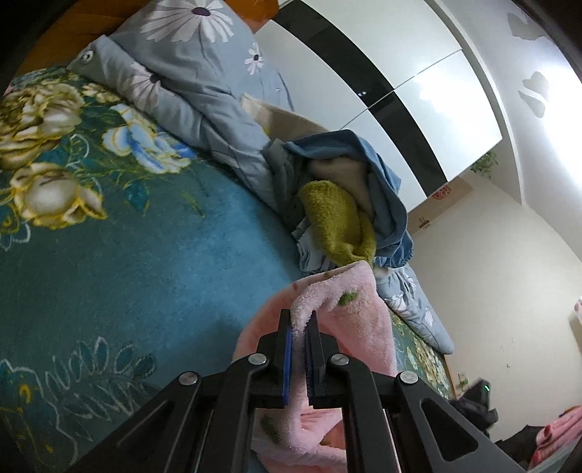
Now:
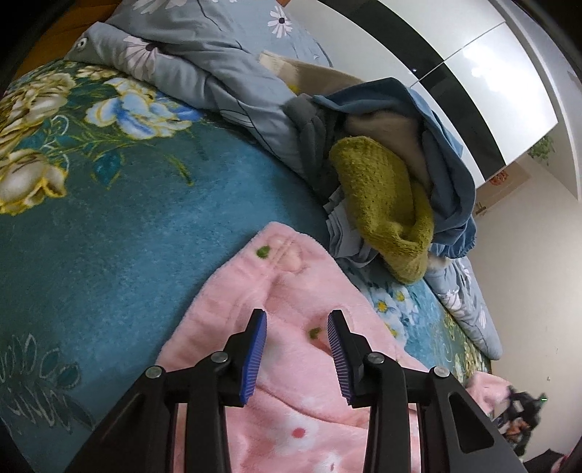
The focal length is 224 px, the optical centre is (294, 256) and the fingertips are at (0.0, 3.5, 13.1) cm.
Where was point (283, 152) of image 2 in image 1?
[260, 190]
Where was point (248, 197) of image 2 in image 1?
[242, 227]
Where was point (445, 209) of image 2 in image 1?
[384, 231]
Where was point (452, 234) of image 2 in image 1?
[390, 249]
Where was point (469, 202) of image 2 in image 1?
[402, 225]
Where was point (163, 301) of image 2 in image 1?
[206, 302]
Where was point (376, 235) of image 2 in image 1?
[335, 253]
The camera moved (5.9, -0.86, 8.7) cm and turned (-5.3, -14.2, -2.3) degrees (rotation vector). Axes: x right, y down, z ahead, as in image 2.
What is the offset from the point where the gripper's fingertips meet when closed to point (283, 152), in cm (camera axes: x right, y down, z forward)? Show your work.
Same point in image 1: (260, 190)
Lens distortion: small
Without the rotation = (260, 190) rotated by (5.3, 14.2, 2.3) degrees = (319, 167)
Parallax in x = 319 - 283 = 36 px
Pixels from centre = 319 - 294 = 25 px
Depth = (focal length · move right - pixels from centre · move ahead) / parallax = (224 · 5.9 - 25 · 8.7) / 36 = (1321.6 - 217.5) / 36 = 1104.1 / 36 = 30.7 cm
Right of the camera ≈ -1.7 cm
Down from the camera ≈ -15.5 cm
Offset = (right, down, depth) - fingertips = (-1.7, -15.5, 30.7) - (0.0, 3.5, 13.1) = (-1.7, -19.0, 17.6) cm
Between the fingers? no
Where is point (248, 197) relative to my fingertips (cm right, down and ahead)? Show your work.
Same point in image 1: (242, 227)
Lens distortion: small
Without the rotation = (242, 227) rotated by (5.3, 14.2, 2.3) degrees = (300, 206)
Parallax in x = 300 - 248 = 52 px
Pixels from centre = 300 - 294 = 6 px
Depth = (focal length · move right - pixels from centre · move ahead) / parallax = (224 · 5.9 - 6 · 8.7) / 52 = (1321.6 - 52.2) / 52 = 1269.4 / 52 = 24.4 cm
Right of the camera ≈ -5.3 cm
Down from the camera ≈ -6.7 cm
Offset = (right, down, depth) - fingertips = (-5.3, -6.7, 24.4) - (0.0, 3.5, 13.1) = (-5.3, -10.2, 11.3) cm
Between the fingers? no
